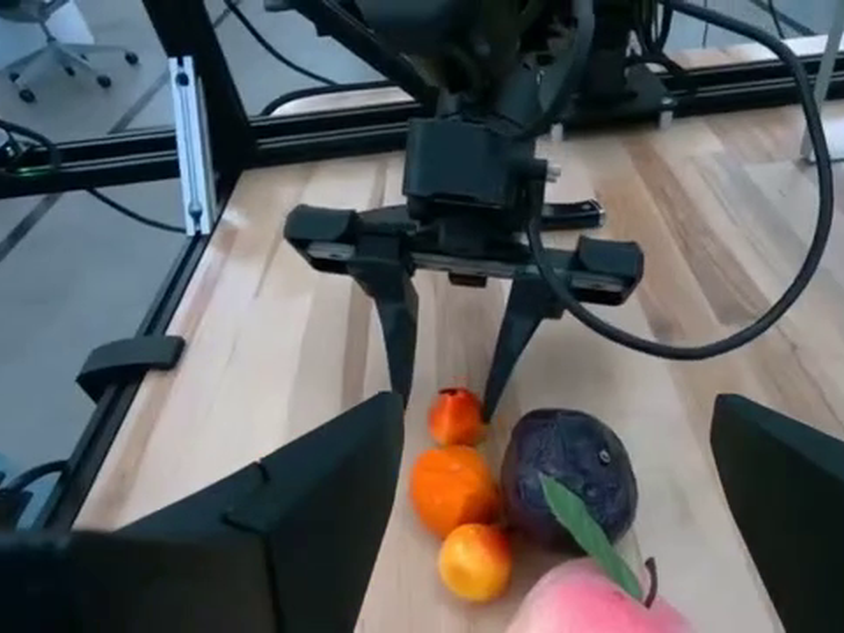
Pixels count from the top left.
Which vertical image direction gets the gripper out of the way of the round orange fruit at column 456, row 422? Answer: Up.
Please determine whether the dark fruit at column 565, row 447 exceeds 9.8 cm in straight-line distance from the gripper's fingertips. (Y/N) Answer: Y.
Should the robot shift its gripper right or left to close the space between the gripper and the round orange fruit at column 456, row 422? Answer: Left.
